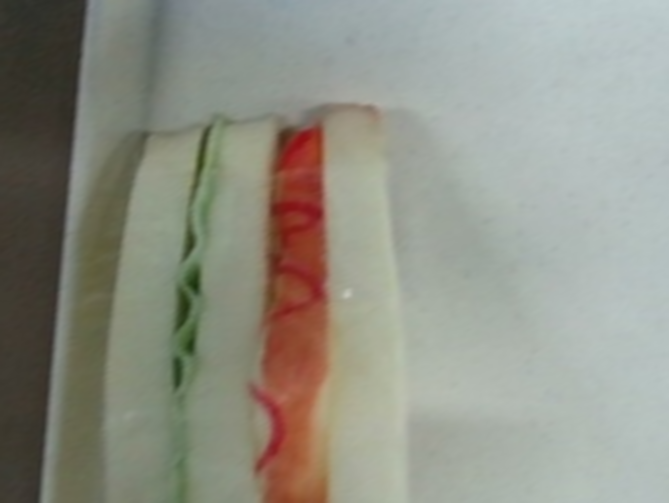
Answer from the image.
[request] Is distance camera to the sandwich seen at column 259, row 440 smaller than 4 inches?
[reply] no
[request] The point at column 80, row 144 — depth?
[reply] About 7.2 inches.
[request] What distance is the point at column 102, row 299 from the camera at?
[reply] About 7.6 inches.
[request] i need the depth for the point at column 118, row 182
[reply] About 7.4 inches from the camera.
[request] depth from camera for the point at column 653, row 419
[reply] Roughly 7.9 inches.
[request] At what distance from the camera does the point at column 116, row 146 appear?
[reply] 7.3 inches from the camera.
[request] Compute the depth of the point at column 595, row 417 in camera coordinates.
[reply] Approximately 7.9 inches.
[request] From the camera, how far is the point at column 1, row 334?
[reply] Roughly 8.0 inches.
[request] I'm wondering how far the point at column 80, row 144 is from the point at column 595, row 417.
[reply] Just about 4.9 inches.
